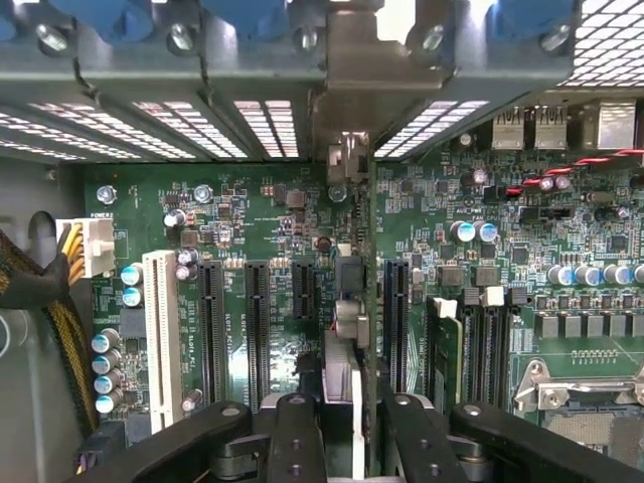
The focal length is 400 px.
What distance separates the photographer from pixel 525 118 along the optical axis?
0.160 meters

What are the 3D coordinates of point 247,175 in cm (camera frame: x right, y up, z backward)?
(-3.2, 3.1, -17.3)

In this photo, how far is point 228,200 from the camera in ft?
0.568

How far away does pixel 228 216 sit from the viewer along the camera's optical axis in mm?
173

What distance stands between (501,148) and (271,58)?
125mm

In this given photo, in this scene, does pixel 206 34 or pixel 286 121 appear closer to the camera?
pixel 206 34

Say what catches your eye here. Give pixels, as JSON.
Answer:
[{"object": "gpu", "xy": [364, 252]}]

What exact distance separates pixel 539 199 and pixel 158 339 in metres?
0.177

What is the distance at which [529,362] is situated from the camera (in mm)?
182

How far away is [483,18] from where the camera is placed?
64 mm

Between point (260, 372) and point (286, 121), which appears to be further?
point (260, 372)

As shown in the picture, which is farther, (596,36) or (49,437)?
(49,437)

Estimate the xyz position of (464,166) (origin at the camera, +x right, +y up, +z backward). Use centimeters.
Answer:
(6.3, 3.5, -17.4)

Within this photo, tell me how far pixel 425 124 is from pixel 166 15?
0.065 m

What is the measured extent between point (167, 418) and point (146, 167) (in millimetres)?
108

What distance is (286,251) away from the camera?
17.5cm

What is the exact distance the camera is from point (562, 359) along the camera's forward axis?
18.3 cm

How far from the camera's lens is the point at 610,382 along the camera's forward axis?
0.180 metres
